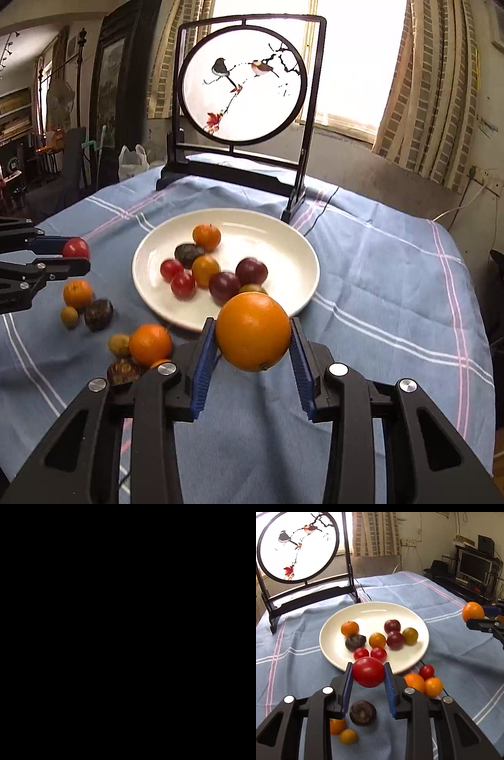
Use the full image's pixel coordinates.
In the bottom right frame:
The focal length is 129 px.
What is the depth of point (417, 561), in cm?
115.3
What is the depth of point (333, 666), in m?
0.258
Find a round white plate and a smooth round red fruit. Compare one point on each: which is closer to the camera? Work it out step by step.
Round white plate: at (370, 610), depth ≈ 38.3 cm
Smooth round red fruit: at (368, 674), depth ≈ 10.2 cm
Depths: 10.2 < 38.3
Closer: smooth round red fruit
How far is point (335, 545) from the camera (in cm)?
36.6
